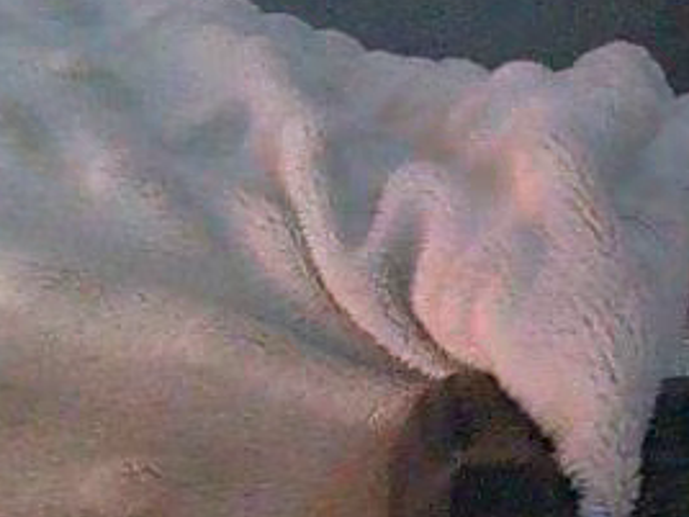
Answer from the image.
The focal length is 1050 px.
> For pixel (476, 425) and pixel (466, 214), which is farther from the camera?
Pixel (466, 214).
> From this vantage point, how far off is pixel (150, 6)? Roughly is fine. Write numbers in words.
Sixteen centimetres.
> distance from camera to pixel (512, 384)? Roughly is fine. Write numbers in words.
Nine centimetres.
